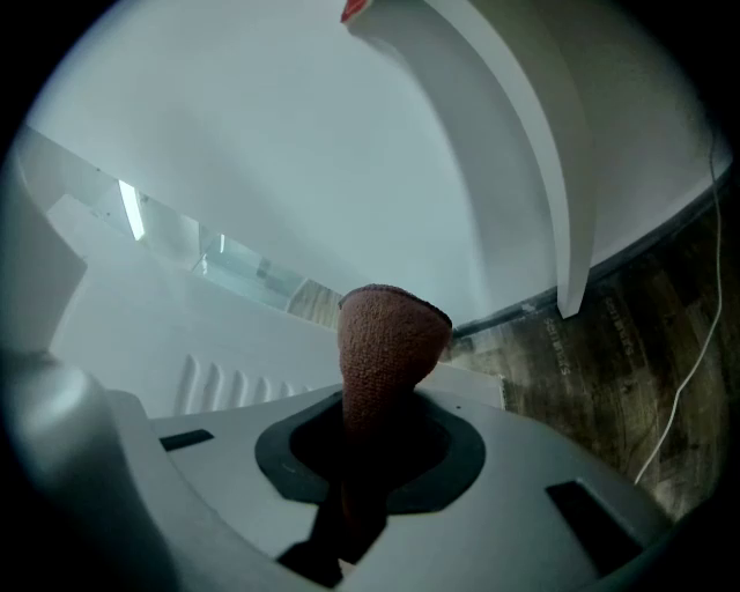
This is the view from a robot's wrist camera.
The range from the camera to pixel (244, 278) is 335.3 centimetres.
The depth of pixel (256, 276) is 335.0 centimetres.
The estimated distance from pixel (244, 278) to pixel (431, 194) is 433.2 centimetres.
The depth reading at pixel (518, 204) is 16.9 centimetres.
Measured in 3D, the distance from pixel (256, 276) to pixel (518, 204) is 420.3 centimetres.
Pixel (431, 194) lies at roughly 18.3 centimetres from the camera.
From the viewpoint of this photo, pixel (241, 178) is 17.4 centimetres away.
